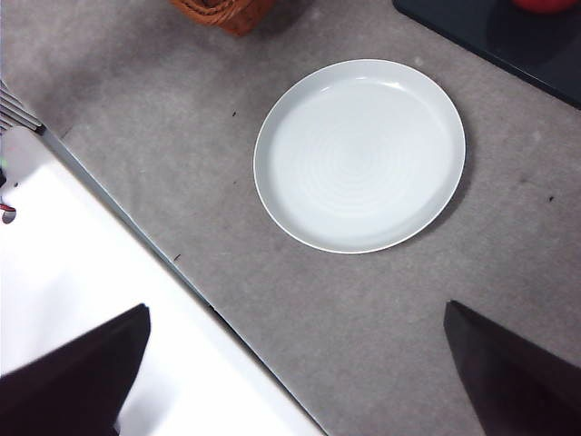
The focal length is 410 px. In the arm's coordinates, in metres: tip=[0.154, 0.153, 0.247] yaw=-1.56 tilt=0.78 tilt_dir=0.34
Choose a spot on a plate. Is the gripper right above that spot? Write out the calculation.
Plate: pixel (360, 154)
Going straight down, the gripper lands at: (381, 351)
Error right in the image: about -0.007 m
Error up in the image: about 0.170 m
Image right, in the arm's axes = (cos(yaw), sin(yaw)) = (cos(-1.56), sin(-1.56)) = (0.011, -1.000)
Image up, in the arm's axes = (-sin(yaw), cos(yaw)) = (1.000, 0.011)
Move = error right * image right + error up * image up = -0.007 * (0.011, -1.000) + 0.170 * (1.000, 0.011) = (0.170, 0.009) m
New position = tip + move = (0.154, 0.153) + (0.170, 0.009) = (0.324, 0.162) m
Distance to move = sqrt(0.170^2 + 0.009^2) = 0.170 m
Lined up (within 0.02 m)? 0.170 >= 0.02, so no
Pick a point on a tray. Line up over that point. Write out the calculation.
Tray: pixel (508, 41)
Going straight down, the gripper lands at: (381, 351)
Error right in the image: about 0.129 m
Error up in the image: about 0.261 m
Image right, in the arm's axes = (cos(yaw), sin(yaw)) = (cos(-1.56), sin(-1.56)) = (0.011, -1.000)
Image up, in the arm's axes = (-sin(yaw), cos(yaw)) = (1.000, 0.011)
Move = error right * image right + error up * image up = 0.129 * (0.011, -1.000) + 0.261 * (1.000, 0.011) = (0.262, -0.126) m
New position = tip + move = (0.154, 0.153) + (0.262, -0.126) = (0.416, 0.027) m
Distance to move = sqrt(0.262^2 + (-0.126)^2) = 0.291 m
Lined up already (within 0.02 m)? 0.291 >= 0.02, so no
